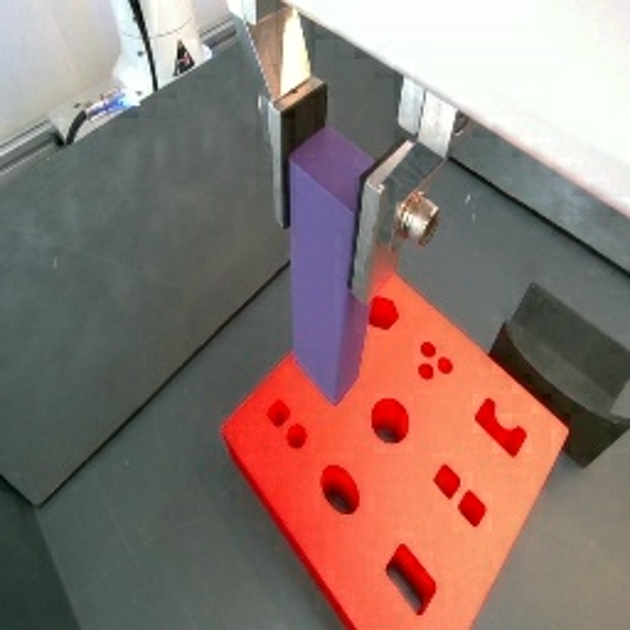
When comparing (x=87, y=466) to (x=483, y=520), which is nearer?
(x=483, y=520)

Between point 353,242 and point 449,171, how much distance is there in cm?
53.1

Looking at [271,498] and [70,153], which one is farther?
[70,153]

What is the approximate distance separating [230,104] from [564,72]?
0.436m

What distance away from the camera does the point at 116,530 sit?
1.203 ft

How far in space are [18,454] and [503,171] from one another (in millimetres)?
642

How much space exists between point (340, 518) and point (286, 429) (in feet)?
0.250

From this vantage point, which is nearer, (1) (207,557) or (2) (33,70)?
(1) (207,557)

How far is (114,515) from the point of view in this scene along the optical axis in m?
0.373

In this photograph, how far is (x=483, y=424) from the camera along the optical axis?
37.2 centimetres

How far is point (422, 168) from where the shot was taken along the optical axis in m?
0.113

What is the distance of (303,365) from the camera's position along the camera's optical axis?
8.33 inches

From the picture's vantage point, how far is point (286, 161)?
5.60 inches

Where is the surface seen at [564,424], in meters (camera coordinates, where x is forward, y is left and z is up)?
(0.371, -0.250, -0.078)

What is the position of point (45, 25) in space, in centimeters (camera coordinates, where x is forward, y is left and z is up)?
(59.9, 41.1, 34.4)

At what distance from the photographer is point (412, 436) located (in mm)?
349

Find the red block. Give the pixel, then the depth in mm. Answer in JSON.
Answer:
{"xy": [394, 468], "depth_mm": 336}

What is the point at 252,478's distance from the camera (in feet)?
1.121
